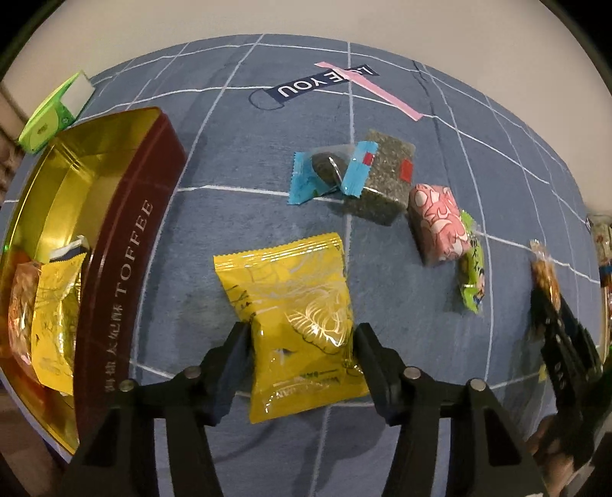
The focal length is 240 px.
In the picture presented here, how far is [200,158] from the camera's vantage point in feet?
0.505

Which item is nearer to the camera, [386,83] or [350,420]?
[350,420]

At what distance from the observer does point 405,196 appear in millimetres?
125

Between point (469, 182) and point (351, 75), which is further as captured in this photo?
point (351, 75)

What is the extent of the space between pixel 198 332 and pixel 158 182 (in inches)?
3.89

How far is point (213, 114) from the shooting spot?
0.546 ft

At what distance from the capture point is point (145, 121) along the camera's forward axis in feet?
0.389

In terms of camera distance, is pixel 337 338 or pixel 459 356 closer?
pixel 337 338

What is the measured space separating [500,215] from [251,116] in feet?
0.805

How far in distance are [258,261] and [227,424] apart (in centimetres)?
9.9

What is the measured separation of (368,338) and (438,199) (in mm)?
98

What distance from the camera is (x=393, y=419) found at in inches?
2.48

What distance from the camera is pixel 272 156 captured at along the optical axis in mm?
156

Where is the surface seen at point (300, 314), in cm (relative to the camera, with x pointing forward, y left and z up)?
(10.7, 0.1, -2.3)

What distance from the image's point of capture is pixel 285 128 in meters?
0.164

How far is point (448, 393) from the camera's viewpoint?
64 mm

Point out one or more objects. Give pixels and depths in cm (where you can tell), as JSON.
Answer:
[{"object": "green candy", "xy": [472, 275], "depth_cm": 12.5}, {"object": "yellow snack packet", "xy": [295, 306], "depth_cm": 10.9}, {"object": "green-and-white box", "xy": [54, 111]}, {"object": "pink wrapped block", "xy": [440, 222], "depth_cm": 12.2}, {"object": "blue candy", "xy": [310, 176], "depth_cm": 13.7}, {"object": "dark red TOFFEE tin", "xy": [126, 268], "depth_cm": 10.9}]

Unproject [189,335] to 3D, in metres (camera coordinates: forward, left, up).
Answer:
(0.123, 0.066, -0.043)
